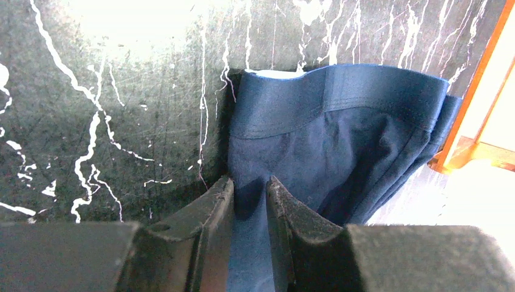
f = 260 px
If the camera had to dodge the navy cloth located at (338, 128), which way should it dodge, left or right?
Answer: left
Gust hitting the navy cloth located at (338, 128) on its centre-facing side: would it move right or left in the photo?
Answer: right
